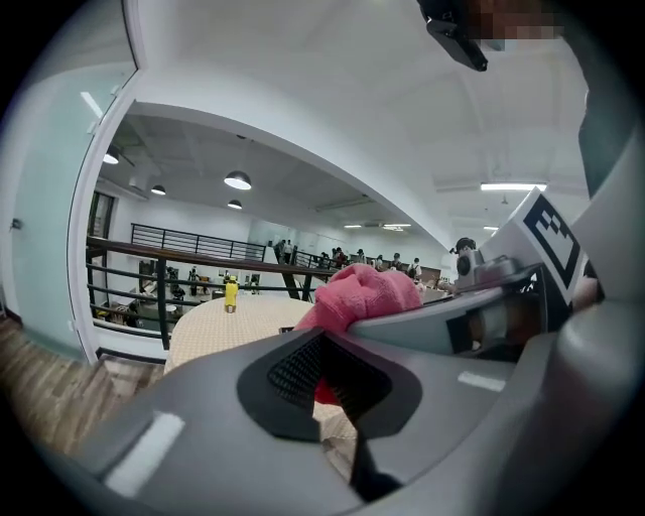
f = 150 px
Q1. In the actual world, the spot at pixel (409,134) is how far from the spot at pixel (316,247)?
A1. 6.30 m

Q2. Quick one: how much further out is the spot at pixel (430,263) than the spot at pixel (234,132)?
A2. 4.77 m

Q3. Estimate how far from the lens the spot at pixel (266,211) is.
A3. 7.20 m

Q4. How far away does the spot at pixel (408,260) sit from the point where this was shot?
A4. 6.56 m

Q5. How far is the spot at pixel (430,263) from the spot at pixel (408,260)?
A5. 1.03 m

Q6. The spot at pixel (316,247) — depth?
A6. 7.98 m

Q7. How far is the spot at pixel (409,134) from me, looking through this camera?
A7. 2.48 m

